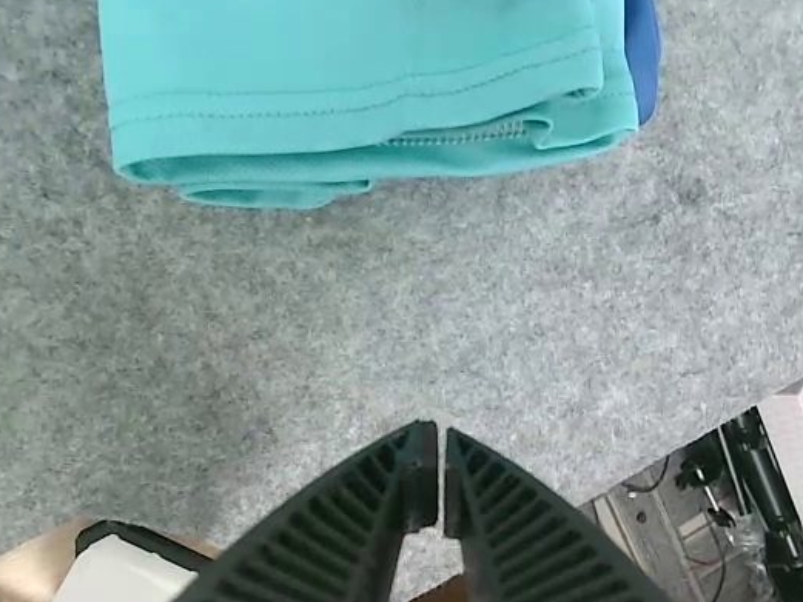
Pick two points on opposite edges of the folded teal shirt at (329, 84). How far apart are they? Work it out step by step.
True span ≈ 16.3 cm
Edges: (105, 84), (657, 84)
Span in the image = 657 − 105 = 552 px
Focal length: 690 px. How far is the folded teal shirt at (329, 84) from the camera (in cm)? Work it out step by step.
Depth = focal length × true span / span in the image = 690 × 16.3 / 552 = 20.4 cm
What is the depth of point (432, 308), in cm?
27.2
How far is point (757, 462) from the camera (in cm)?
112.2
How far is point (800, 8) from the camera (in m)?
0.293
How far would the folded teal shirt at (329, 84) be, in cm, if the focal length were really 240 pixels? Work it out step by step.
Depth = focal length × true span / span in the image = 240 × 16.3 / 552 = 7.1 cm
